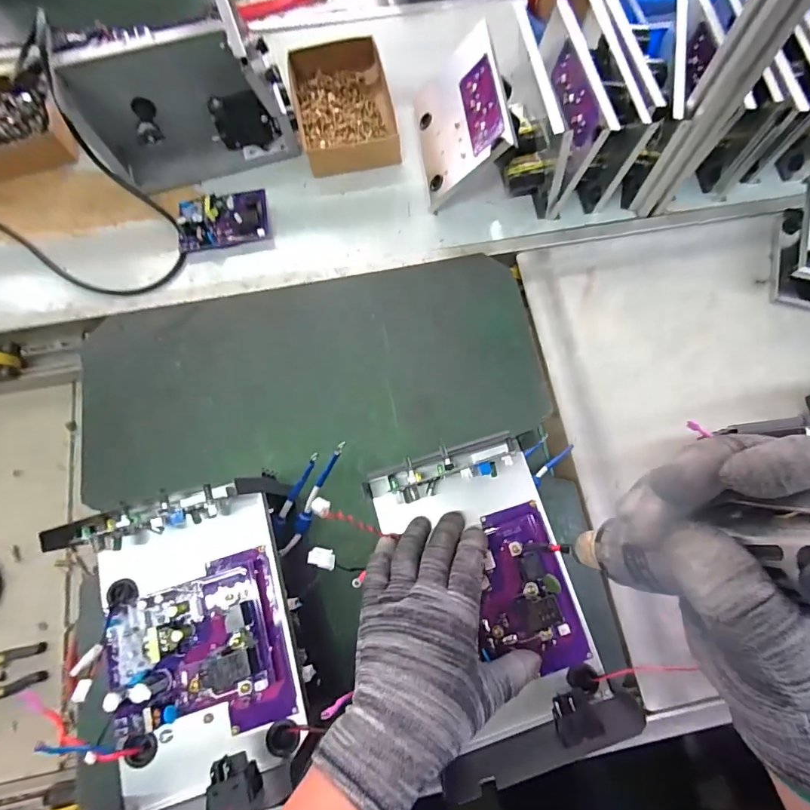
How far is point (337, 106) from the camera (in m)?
0.667
